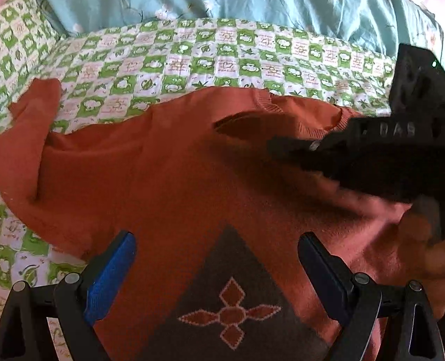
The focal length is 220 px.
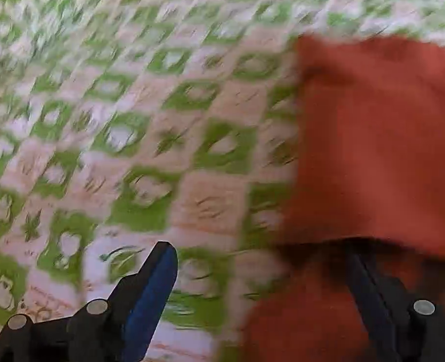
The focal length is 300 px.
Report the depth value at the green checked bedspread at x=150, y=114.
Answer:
222 mm
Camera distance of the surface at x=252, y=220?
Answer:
164 mm
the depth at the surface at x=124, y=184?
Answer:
186 mm
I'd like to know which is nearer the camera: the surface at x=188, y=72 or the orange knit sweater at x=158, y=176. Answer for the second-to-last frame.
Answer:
The orange knit sweater at x=158, y=176
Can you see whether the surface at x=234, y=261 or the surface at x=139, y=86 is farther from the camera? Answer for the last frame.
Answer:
The surface at x=139, y=86
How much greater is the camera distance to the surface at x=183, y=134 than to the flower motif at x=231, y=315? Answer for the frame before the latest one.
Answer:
86 mm
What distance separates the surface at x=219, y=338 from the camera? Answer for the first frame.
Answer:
120 mm
